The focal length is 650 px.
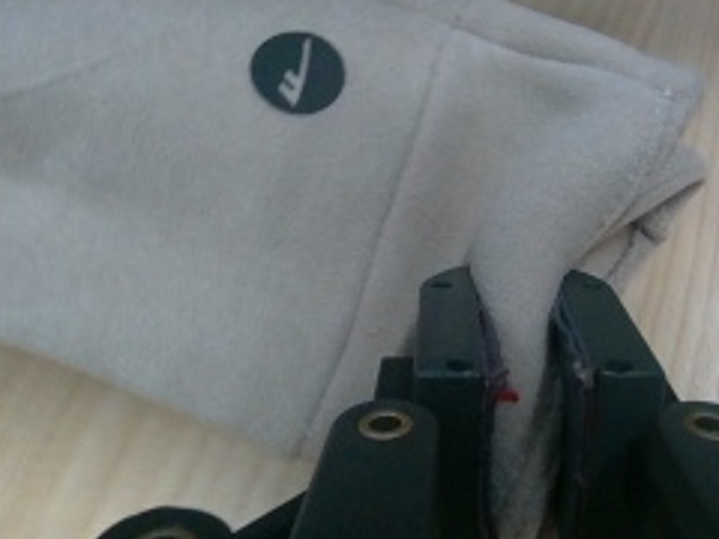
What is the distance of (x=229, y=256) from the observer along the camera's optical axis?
0.133 meters

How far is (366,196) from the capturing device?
0.428ft

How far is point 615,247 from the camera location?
0.374ft

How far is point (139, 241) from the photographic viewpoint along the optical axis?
0.139 m

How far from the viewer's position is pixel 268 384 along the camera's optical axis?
0.381 ft

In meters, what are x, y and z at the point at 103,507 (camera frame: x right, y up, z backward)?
(-0.052, -0.049, -0.139)

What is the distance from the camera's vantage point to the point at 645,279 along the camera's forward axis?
12.1cm

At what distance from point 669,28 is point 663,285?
75 millimetres

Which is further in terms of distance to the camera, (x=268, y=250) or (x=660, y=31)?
(x=660, y=31)

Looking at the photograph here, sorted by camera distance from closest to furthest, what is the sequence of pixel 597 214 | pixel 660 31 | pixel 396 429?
pixel 396 429 → pixel 597 214 → pixel 660 31

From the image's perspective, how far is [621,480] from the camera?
0.240ft

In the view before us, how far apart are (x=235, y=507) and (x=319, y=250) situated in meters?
0.050

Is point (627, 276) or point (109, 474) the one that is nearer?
point (627, 276)

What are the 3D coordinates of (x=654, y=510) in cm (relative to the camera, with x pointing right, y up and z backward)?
(3.3, -2.7, -6.8)

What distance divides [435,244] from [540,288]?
1.07 inches

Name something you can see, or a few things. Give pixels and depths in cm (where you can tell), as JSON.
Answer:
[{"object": "glove", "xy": [190, 169], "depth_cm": 14.2}, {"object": "small round dark logo", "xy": [298, 73]}]

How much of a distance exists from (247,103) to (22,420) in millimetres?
87

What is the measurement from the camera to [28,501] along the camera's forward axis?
145mm
